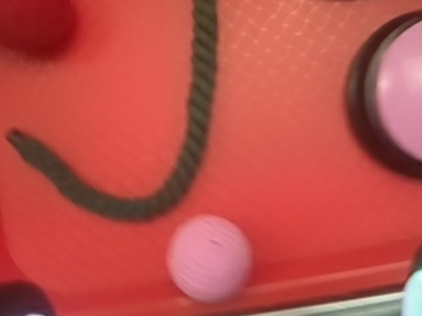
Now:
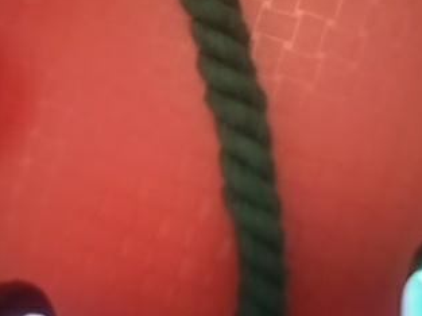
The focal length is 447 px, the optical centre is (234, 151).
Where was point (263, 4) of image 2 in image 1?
[228, 25]
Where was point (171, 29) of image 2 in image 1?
[184, 23]
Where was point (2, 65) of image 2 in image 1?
[100, 16]
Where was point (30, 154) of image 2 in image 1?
[102, 61]
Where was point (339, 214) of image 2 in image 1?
[235, 127]
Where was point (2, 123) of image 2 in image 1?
[93, 43]
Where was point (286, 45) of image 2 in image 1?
[233, 46]
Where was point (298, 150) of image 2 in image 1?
[225, 93]
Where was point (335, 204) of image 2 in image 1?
[234, 122]
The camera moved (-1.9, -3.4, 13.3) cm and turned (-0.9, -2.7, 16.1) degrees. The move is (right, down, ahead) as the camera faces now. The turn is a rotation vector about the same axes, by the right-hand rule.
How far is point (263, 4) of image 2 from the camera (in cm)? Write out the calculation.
In image 1: (228, 25)
Lens distortion: small
Corrected for the turn = (228, 25) rotated by (0.9, 2.7, -16.1) degrees = (213, 21)
Shift in x = 213 - 263 = -50 px
Pixels from centre = 213 - 234 = -21 px
Depth = (focal length · move right - pixels from centre · move ahead) / shift = (447 · (-1.9) - (-21) · 13.3) / (-50) = (-849.3 - (-279.3)) / (-50) = -570 / (-50) = 11.4 cm
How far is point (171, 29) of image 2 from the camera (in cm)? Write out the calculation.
In image 1: (184, 23)
Lens distortion: small
Corrected for the turn = (184, 23) rotated by (0.9, 2.7, -16.1) degrees = (170, 32)
Shift in y = 32 - 29 = 3 px, too small to triangulate
Depth by eye ≈ 11.6 cm
